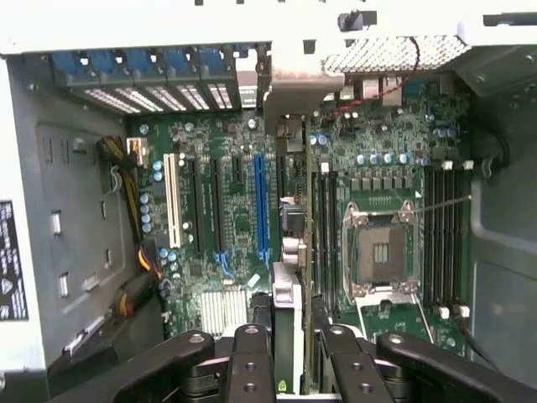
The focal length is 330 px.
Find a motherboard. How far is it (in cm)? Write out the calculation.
Location: (390, 161)
Edges: (141, 208), (468, 217)
Apparent span = √((468 − 141)² + (217 − 208)²) = 327 px
Actual span ≈ 31.8 cm
Depth = focal length × actual span ÷ apparent span = 330 × 31.8 ÷ 327 = 32.1 cm
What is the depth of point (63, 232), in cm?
20.1
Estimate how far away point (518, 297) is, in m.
0.272
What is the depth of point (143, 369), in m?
0.083
